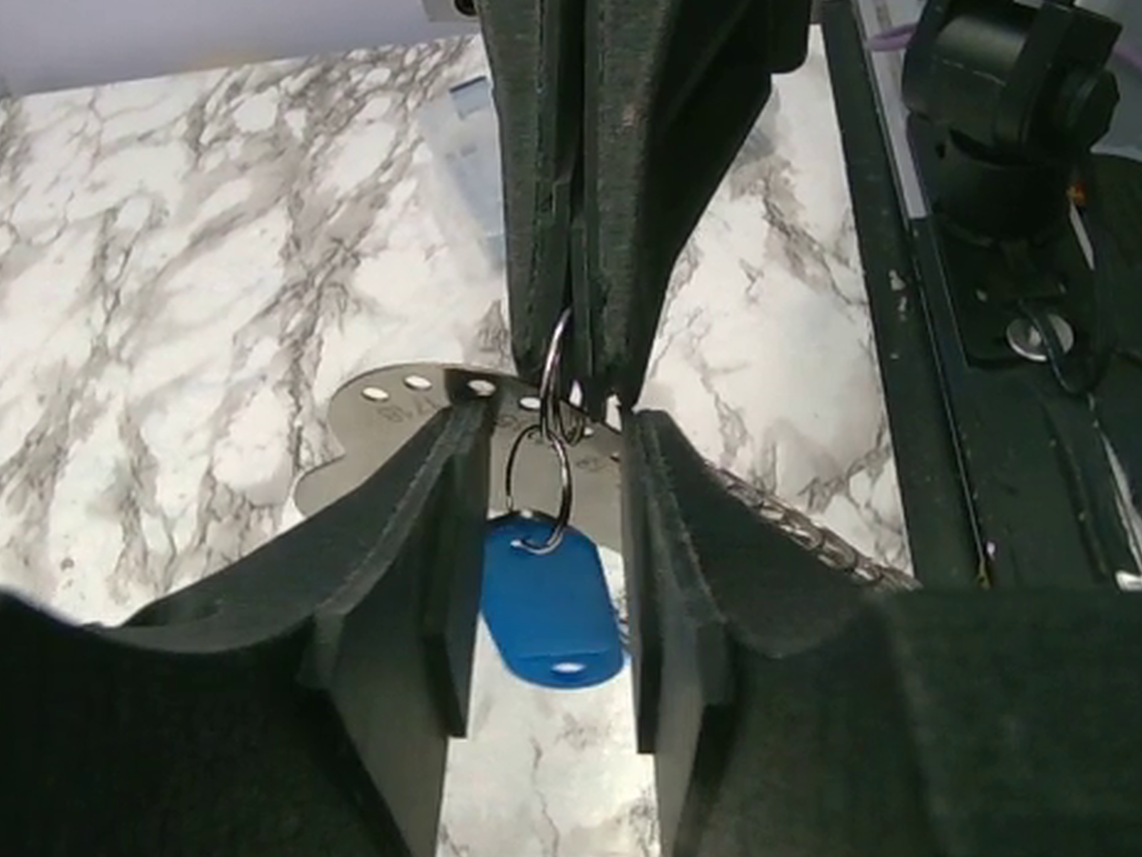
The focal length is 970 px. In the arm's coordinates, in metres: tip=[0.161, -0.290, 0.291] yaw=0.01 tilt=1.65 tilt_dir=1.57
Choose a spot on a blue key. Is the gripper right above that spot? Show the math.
Blue key: at (548, 607)
Spot straight below the gripper: (554, 433)
Error right in the image ≈ -0.007 m
Error up in the image ≈ -0.014 m
Image right, in the arm's axes = (cos(yaw), sin(yaw)) = (cos(0.01), sin(0.01)) = (1.000, 0.010)
Image up, in the arm's axes = (-sin(yaw), cos(yaw)) = (-0.010, 1.000)
Move = error right × image right + error up × image up = -0.007 × (1.000, 0.010) + (-0.014) × (-0.010, 1.000) = (-0.007, -0.014) m
Target = tip + move = (0.161, -0.290) + (-0.007, -0.014) = (0.154, -0.304) m
Distance to move = √((-0.007)² + (-0.014)²) = 0.016 m
Lined up (within 0.02 m)? 0.016 < 0.02, so yes
